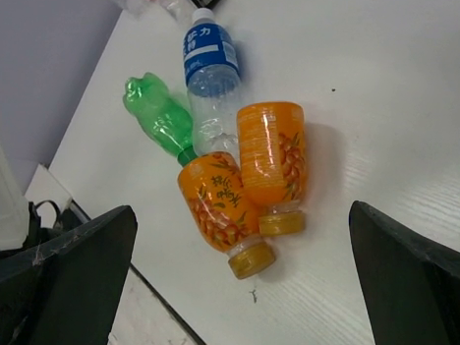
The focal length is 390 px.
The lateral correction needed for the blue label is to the left.
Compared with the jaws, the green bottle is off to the left.
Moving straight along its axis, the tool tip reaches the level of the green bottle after 10.3 inches.
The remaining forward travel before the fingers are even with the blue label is 12.1 inches.
